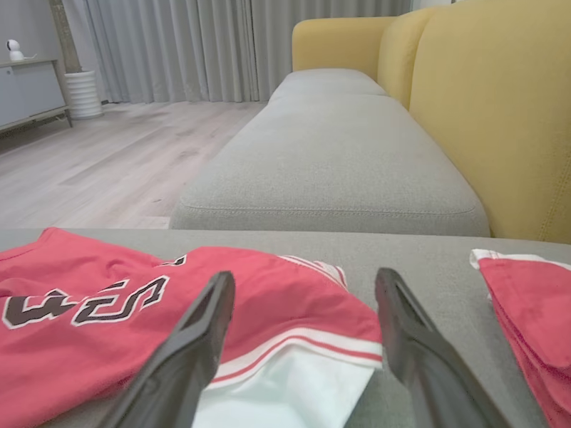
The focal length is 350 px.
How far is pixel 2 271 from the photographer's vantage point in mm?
326

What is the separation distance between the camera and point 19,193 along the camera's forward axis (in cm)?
165.4

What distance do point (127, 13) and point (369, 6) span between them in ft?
7.362

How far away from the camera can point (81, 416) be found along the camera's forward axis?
20.5 centimetres

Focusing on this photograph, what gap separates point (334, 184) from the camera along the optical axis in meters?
0.616

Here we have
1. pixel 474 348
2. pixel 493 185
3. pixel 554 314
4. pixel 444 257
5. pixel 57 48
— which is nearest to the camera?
pixel 554 314

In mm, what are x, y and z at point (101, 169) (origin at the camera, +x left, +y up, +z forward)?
(969, 232, 1919)

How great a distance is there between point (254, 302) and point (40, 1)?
12.585ft

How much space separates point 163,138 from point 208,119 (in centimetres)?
56.6

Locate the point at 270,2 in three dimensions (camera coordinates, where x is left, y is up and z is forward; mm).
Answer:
(128, 1876, 3323)

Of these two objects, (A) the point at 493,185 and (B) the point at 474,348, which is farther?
(A) the point at 493,185

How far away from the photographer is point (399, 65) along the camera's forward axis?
5.201 ft

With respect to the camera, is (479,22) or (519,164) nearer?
(519,164)

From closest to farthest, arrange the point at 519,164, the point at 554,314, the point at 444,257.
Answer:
the point at 554,314 < the point at 444,257 < the point at 519,164

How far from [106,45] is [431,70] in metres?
3.557

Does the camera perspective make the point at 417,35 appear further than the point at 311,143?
Yes

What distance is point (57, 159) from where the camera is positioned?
82.40 inches

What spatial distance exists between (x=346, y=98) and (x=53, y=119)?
2.804m

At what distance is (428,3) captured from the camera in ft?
8.234

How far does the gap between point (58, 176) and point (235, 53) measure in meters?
2.263

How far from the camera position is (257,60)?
3.542m

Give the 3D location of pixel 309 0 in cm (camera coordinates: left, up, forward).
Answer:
(-21.2, 187.8, 327.9)

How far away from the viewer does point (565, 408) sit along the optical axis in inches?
6.30
